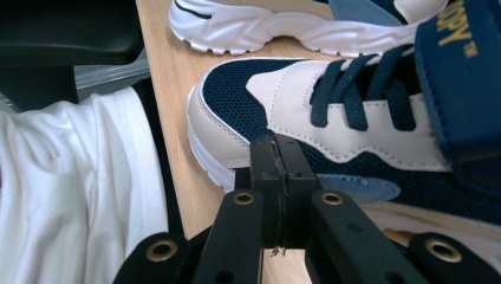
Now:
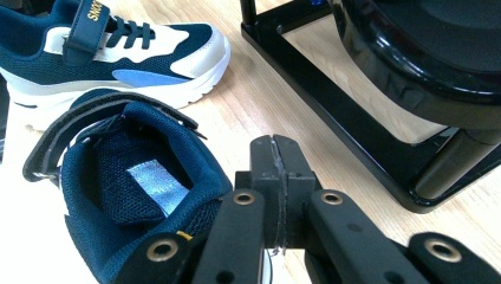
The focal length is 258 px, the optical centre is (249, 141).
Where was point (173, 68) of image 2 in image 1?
[396, 2]
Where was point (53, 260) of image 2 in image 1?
hidden
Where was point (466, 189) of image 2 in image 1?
out of view
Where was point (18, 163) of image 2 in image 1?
[170, 85]
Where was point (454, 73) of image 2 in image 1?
out of view
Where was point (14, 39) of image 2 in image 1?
out of view
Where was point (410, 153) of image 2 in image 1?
out of view
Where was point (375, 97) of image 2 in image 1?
out of view
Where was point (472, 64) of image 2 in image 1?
out of view
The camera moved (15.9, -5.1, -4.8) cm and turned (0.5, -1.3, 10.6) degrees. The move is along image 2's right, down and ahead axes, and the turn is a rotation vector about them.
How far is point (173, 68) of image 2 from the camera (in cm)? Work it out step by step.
In image 1: (396, 2)
Lens distortion: small
Corrected for the turn = (396, 2) rotated by (-0.5, 1.3, -10.6) degrees = (375, -22)
Disparity in x = 375 - 173 = 202 px
Pixels from centre = 375 - 249 = 126 px
Depth = (focal length * move right - pixels from centre * move ahead) / disparity = (258 * 15.9 - 126 * (-4.8)) / 202 = (4102.2 - (-604.8)) / 202 = 4707 / 202 = 23.3 cm
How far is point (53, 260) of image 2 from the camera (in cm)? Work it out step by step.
In image 1: hidden, so can't triangulate
Depth by eye ~ 18.5 cm
